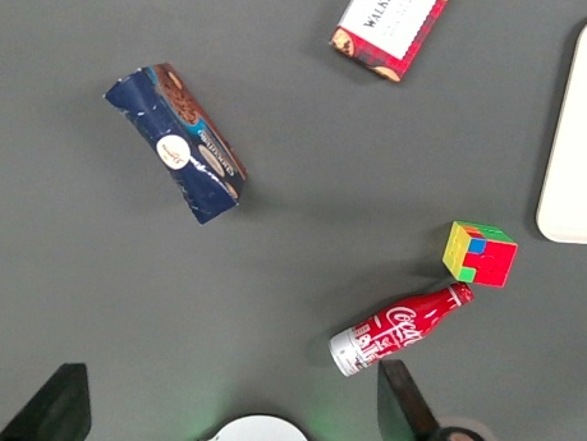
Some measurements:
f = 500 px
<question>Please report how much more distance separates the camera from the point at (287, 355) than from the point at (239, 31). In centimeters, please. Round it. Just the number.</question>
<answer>15</answer>
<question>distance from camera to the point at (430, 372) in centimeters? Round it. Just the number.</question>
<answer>65</answer>
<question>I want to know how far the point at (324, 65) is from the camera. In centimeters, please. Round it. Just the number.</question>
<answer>51</answer>
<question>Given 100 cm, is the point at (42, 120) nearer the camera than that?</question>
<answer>Yes</answer>
